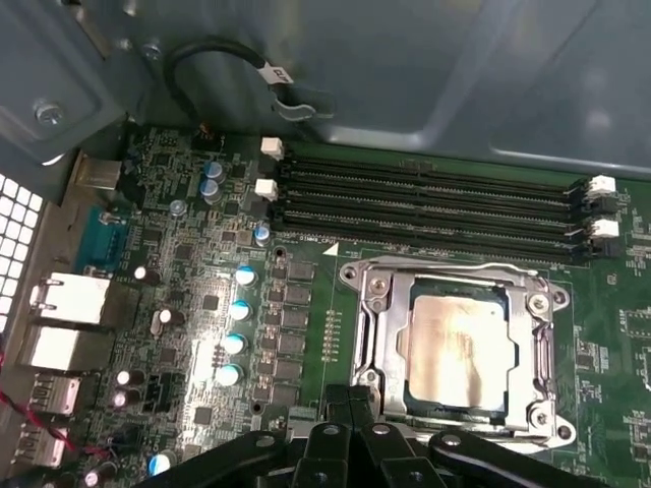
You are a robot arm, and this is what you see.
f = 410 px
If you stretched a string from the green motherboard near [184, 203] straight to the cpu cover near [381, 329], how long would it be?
0.105 meters

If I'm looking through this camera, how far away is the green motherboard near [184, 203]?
0.184 meters

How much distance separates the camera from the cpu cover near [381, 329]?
0.168 meters

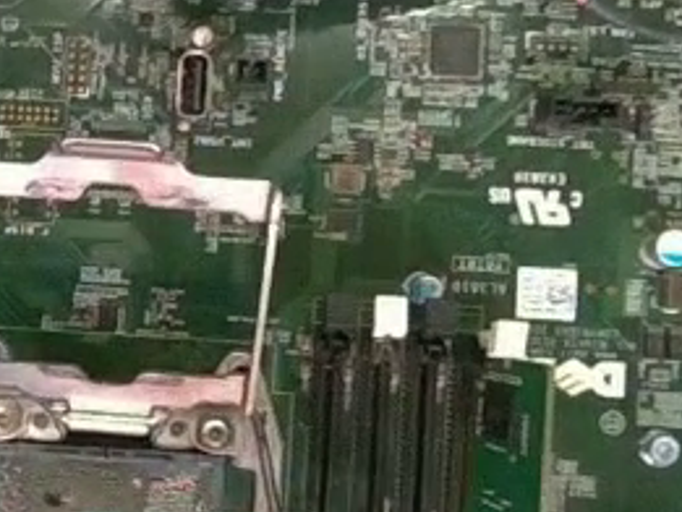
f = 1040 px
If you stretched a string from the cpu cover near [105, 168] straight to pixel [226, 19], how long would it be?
0.043 meters

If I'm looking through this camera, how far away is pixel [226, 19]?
0.231 meters

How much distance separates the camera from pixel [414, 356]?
0.227 meters

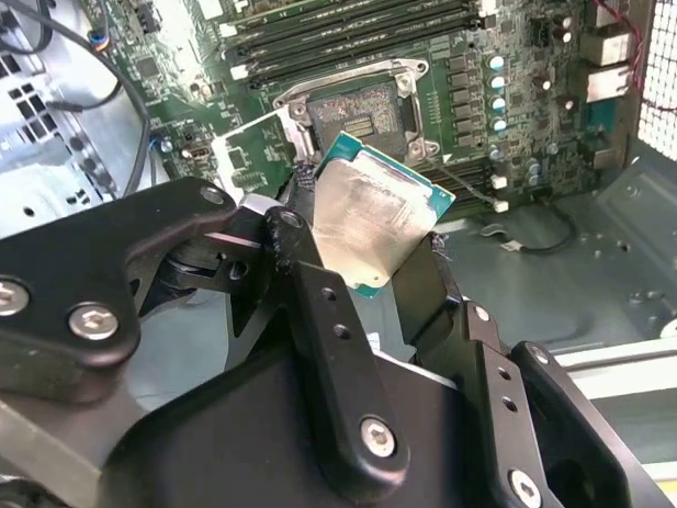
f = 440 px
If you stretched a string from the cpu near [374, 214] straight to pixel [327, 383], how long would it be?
0.086 meters

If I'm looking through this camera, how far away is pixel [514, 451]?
0.073 meters

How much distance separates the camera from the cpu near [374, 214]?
0.145 meters

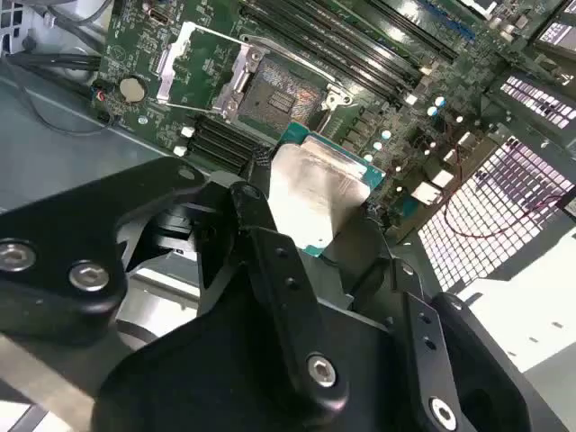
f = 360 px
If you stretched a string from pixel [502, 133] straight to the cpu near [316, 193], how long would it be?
0.215 meters

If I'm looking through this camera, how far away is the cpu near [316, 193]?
0.147 meters

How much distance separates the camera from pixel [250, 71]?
0.282 meters

